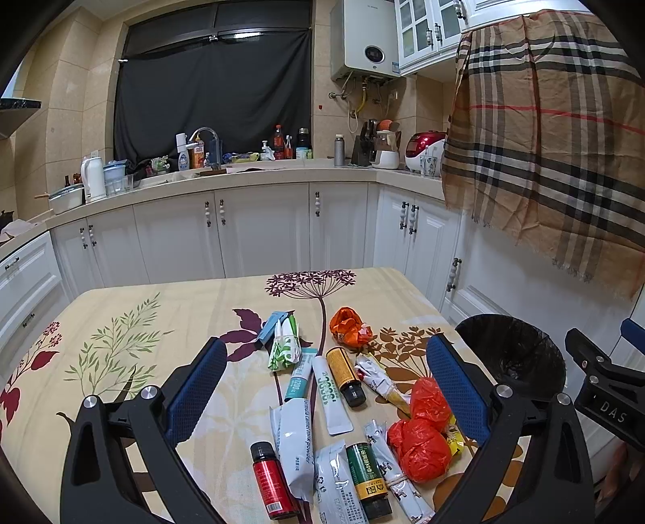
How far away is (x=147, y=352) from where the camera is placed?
268mm

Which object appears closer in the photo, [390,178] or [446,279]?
[446,279]

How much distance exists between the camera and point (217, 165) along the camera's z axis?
131.7 centimetres

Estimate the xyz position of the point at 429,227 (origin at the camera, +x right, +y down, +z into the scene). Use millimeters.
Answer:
(383, -161, 855)

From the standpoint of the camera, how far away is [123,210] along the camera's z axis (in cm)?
88.4

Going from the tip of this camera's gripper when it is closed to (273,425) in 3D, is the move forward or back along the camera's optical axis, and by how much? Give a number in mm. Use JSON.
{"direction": "forward", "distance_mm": 72}

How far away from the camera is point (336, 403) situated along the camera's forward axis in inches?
8.76

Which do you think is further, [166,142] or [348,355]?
[166,142]

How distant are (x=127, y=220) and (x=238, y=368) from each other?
1.145 m

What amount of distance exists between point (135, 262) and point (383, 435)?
1.340 metres

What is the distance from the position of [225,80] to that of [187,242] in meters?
1.196

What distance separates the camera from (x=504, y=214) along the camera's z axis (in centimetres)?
46.2

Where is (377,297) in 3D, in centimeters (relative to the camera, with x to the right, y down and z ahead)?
(8.8, 4.5, 41.5)

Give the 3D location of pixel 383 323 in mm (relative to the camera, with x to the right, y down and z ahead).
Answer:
(83, 78, 350)

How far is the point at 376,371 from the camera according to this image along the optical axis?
249mm

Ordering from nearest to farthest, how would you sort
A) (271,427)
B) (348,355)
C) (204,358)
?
(204,358)
(271,427)
(348,355)

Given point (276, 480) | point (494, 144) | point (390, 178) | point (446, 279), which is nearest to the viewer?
point (276, 480)

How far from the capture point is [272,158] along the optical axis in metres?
1.519

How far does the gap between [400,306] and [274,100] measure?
1.644 meters

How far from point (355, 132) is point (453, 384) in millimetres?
1791

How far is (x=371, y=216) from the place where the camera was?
1.254m

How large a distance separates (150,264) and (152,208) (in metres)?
0.287

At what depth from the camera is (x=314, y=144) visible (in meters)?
1.545

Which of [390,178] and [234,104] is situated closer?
[390,178]

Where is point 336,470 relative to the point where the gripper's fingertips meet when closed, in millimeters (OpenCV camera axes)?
(8, 118, 13)

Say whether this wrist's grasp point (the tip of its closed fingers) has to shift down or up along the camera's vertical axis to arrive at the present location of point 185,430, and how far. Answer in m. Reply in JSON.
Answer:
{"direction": "down", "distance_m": 0.021}

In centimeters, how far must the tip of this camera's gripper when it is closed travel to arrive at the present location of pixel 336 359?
14.6
